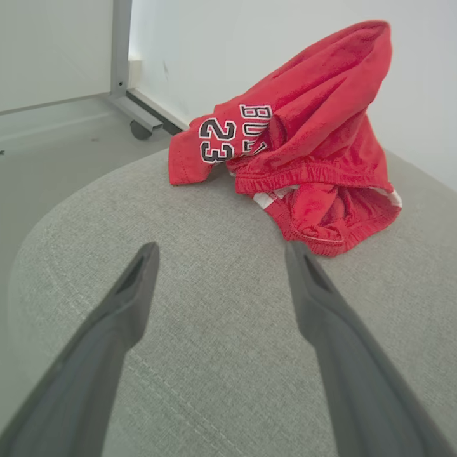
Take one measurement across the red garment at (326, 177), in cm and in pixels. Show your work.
Physical span ~ 17.1 cm
Edge pixels: (263, 79), (365, 238)
Span in pixels = sqrt((365 - 263)**2 + (238 - 79)**2) = 189 px
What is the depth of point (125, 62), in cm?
87.8
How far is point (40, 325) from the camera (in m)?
0.23
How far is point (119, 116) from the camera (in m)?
1.06
